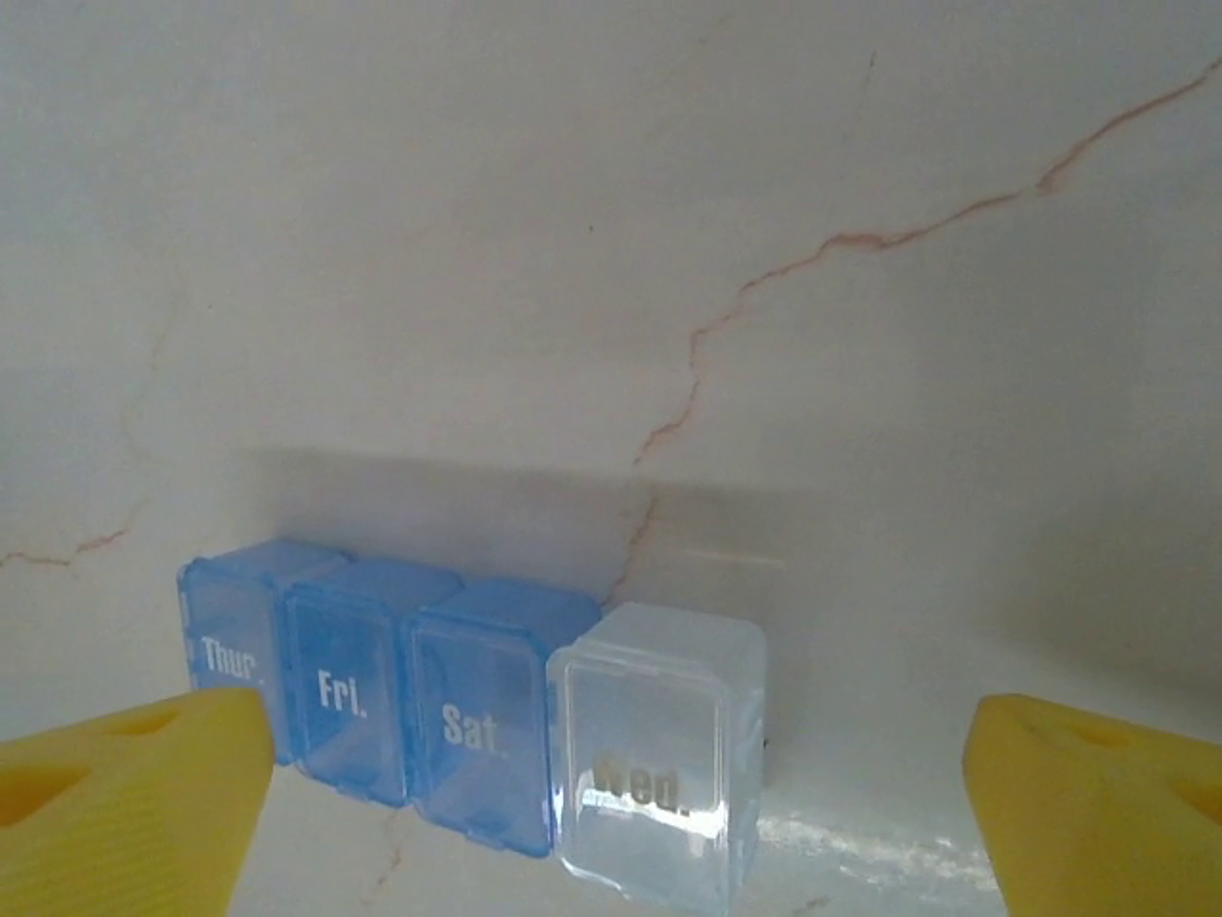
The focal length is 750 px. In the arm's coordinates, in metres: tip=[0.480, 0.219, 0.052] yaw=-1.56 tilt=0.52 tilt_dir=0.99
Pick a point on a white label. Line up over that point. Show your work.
White label: at (337, 692)
Where the gripper would land: (656, 684)
Gap right in the image ~ -0.060 m
Gap up in the image ~ -0.015 m
Image right, in the arm's axes = (cos(yaw), sin(yaw)) = (cos(-1.56), sin(-1.56)) = (0.011, -1.000)
Image up, in the arm's axes = (-sin(yaw), cos(yaw)) = (1.000, 0.011)
Move = gap right * image right + gap up * image up = -0.060 * (0.011, -1.000) + (-0.015) * (1.000, 0.011) = (-0.016, 0.060) m
Target = tip + move = (0.480, 0.219) + (-0.016, 0.060) = (0.464, 0.279) m
Length of the move = sqrt((-0.016)**2 + 0.060**2) = 0.062 m
Lined up before moving (within 0.02 m)? 0.062 >= 0.02, so no
